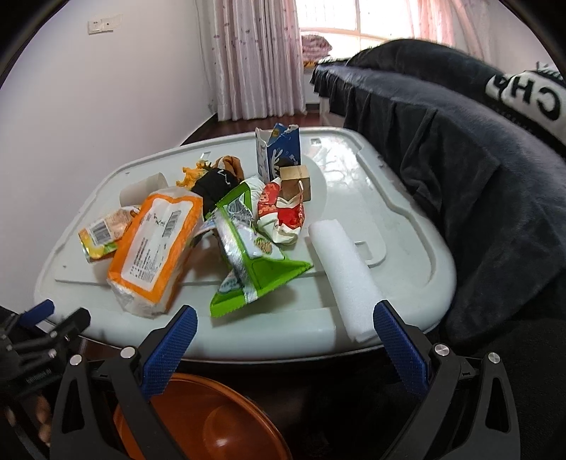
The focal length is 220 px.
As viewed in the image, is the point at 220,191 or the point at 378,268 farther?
the point at 220,191

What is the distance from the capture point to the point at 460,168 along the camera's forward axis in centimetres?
16.6

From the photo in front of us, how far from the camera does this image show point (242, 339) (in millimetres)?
157

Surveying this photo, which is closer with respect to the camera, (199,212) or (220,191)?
(199,212)

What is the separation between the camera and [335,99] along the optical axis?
0.620 meters

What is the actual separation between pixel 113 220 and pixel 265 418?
276 millimetres

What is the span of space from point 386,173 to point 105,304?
419 millimetres

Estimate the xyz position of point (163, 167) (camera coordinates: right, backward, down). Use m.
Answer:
(-0.262, -0.398, -0.170)

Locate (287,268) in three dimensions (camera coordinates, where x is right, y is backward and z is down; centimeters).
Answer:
(0.2, -15.5, 1.6)

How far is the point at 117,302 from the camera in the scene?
184 mm

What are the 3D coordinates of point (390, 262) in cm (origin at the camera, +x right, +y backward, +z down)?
(10.4, -19.7, 1.6)

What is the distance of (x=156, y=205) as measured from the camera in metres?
0.199

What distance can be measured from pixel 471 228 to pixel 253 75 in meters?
1.973

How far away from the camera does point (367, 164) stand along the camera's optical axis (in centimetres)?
31.7

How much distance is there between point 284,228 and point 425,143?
0.682 feet

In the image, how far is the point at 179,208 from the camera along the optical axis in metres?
0.194

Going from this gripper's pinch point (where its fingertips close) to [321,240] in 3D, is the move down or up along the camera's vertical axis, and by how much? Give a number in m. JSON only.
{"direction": "up", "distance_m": 0.041}

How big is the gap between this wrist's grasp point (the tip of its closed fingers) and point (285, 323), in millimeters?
43

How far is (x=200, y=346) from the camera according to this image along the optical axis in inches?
6.11

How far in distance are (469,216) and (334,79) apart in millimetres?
733

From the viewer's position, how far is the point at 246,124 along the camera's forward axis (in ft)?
5.573

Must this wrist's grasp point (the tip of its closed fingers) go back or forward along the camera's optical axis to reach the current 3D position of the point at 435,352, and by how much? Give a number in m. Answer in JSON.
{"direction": "back", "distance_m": 0.071}

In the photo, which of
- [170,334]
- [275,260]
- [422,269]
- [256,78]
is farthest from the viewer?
[256,78]

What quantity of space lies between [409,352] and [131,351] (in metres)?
0.106

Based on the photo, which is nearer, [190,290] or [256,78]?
[190,290]

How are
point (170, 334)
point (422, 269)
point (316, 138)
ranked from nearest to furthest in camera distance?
1. point (170, 334)
2. point (422, 269)
3. point (316, 138)

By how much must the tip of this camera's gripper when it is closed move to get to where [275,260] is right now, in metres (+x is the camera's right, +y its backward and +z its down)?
(-0.007, -0.021, -0.026)
